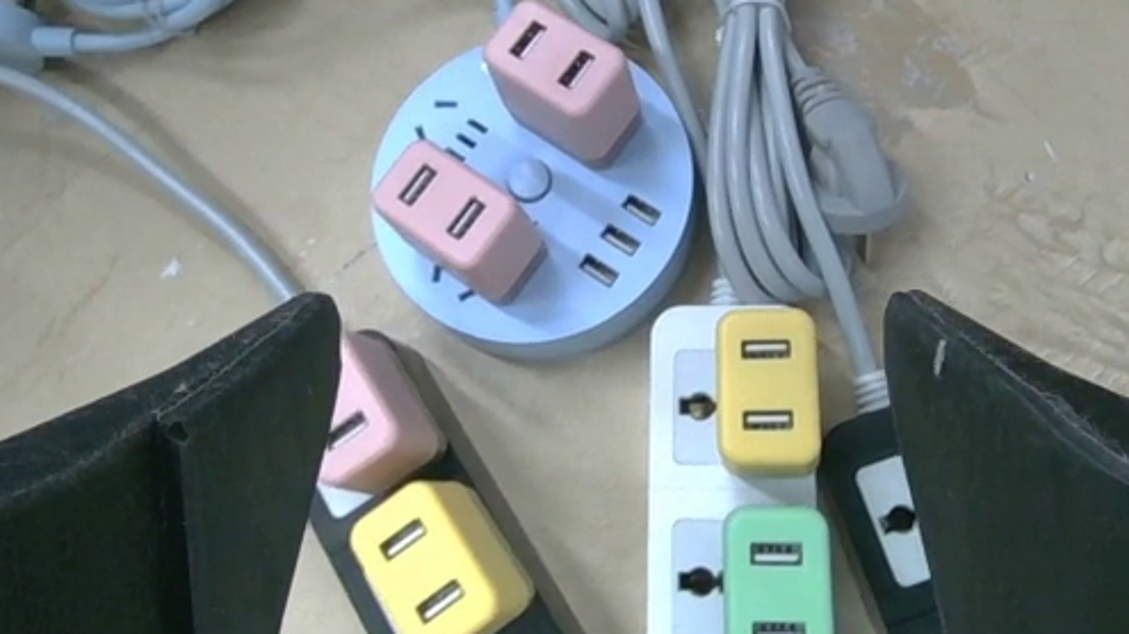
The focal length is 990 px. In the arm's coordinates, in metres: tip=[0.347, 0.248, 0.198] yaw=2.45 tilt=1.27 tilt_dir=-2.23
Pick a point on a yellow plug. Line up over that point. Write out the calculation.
Yellow plug: at (765, 370)
Going straight down, the gripper lands at: (680, 452)
Gap right in the picture ≈ 0.025 m
Gap up in the picture ≈ 0.014 m
Picture right, in the arm's axes = (cos(yaw), sin(yaw)) = (cos(2.45), sin(2.45)) = (-0.770, 0.638)
Picture up, in the arm's axes = (-sin(yaw), cos(yaw)) = (-0.638, -0.770)
Move = gap right × picture right + gap up × picture up = 0.025 × (-0.770, 0.638) + 0.014 × (-0.638, -0.770) = (-0.028, 0.005) m
Target = tip + move = (0.347, 0.248) + (-0.028, 0.005) = (0.319, 0.253) m
Length of the move = √((-0.028)² + 0.005²) = 0.028 m
Already lined up (within 0.02 m)? 0.028 ≥ 0.02, so no
